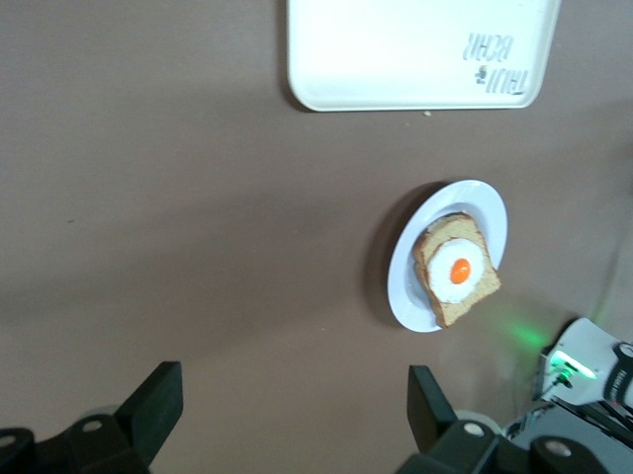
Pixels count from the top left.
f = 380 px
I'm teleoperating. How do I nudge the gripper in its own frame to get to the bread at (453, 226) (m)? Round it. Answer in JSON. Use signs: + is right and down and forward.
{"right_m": 0.19, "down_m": -0.05, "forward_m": 0.35}
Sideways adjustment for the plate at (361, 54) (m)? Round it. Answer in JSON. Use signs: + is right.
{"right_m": 0.05}
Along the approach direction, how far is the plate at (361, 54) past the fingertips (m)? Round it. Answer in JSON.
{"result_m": 0.24}
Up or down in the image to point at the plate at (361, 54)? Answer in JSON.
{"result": "up"}
